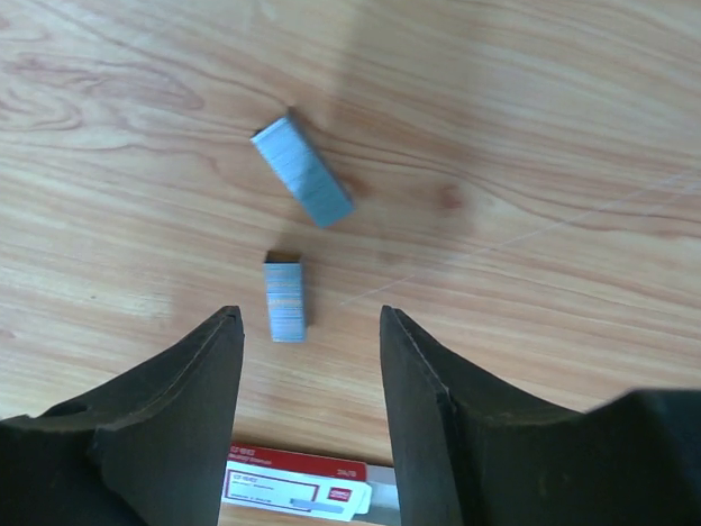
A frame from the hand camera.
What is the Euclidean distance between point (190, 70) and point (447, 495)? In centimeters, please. 12.1
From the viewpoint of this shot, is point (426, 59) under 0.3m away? yes
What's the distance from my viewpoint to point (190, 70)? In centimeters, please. 13.0
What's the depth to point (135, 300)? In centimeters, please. 17.6
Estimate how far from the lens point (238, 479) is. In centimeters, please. 22.0
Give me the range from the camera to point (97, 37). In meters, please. 0.125
